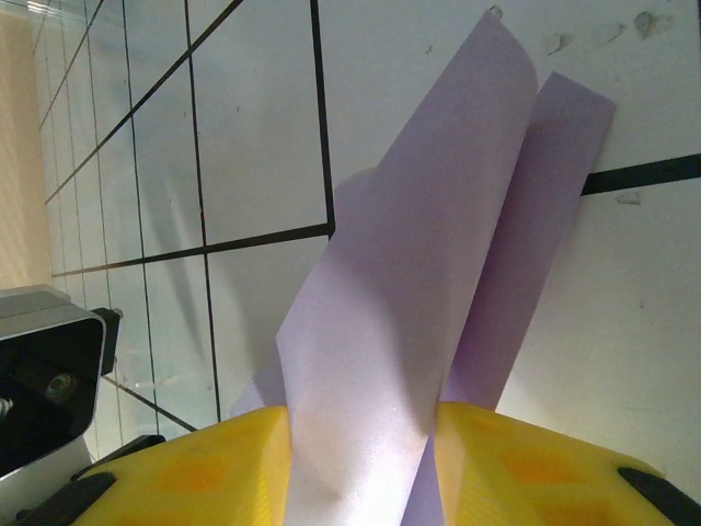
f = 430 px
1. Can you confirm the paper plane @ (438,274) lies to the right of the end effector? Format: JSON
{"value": true}
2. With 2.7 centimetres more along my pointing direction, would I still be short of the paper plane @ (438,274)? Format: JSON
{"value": false}
